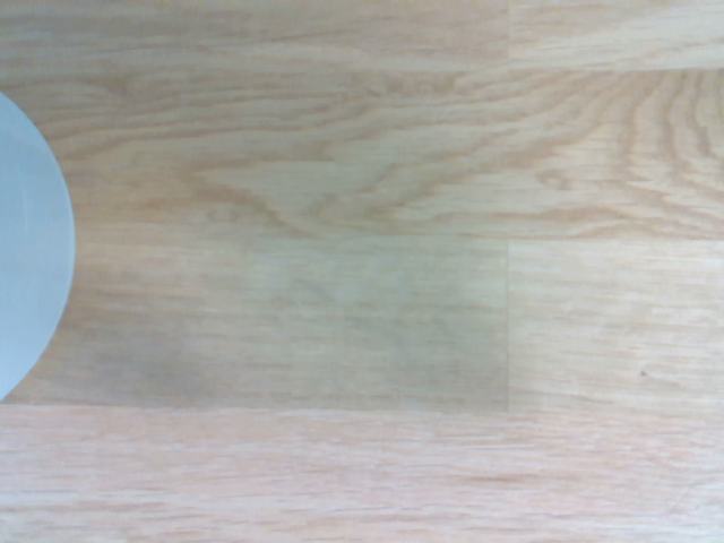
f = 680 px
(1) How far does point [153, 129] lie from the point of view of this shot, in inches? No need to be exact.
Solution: Somewhere near 10 in.
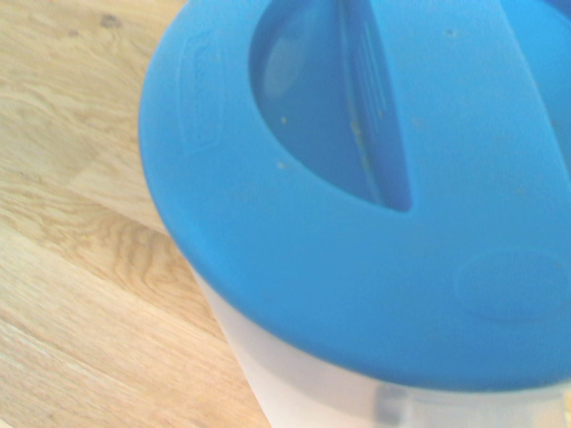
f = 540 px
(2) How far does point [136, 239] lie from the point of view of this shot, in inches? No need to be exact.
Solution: Somewhere near 17 in.
